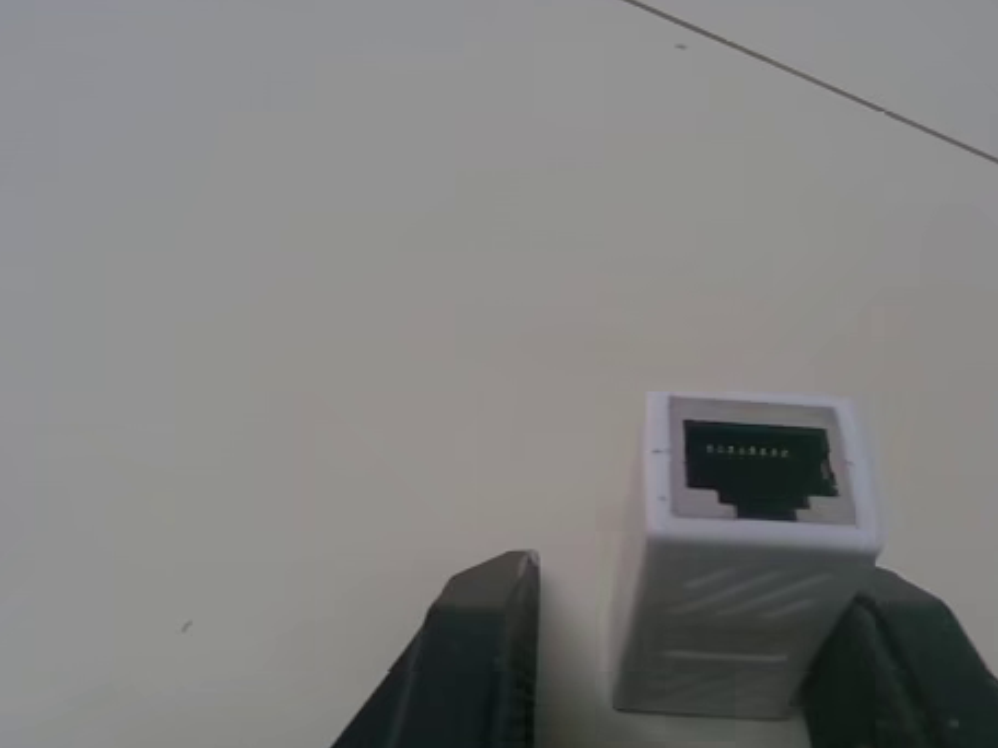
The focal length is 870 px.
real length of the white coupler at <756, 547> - 34 mm
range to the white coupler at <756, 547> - 72 mm
